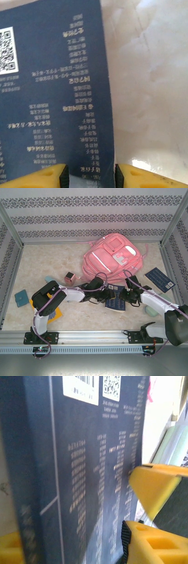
1. How far would the fingers have to move in a straight line to touch the navy book seen at (26, 107)? In millimetres, please. Number only.
51
